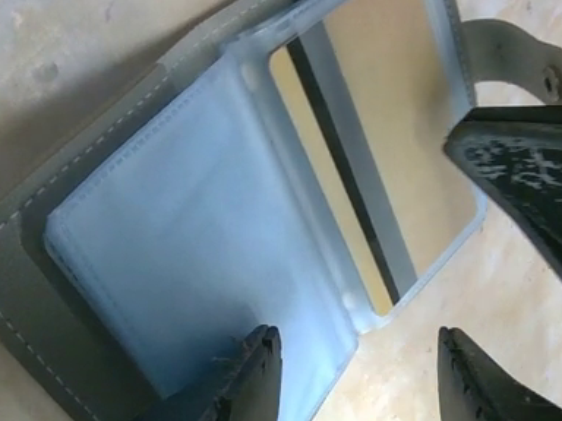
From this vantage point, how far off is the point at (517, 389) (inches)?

3.9 inches

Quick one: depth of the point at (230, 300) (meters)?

0.140 meters

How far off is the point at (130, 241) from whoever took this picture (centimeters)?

11.7 centimeters

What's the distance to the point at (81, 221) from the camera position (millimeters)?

109 millimeters

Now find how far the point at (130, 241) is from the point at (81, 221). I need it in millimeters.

10 millimeters

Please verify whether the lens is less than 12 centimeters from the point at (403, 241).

no

